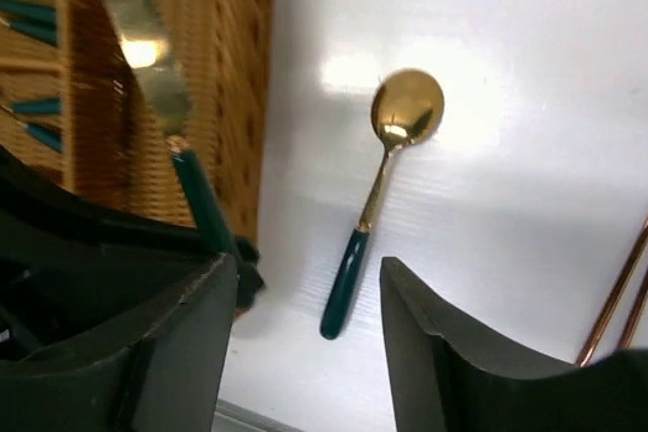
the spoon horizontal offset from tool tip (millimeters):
55 right
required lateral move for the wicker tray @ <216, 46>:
left
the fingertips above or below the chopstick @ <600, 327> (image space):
above
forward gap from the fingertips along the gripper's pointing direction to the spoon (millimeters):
154
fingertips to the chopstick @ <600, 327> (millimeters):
206
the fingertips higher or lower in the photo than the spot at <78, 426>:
higher
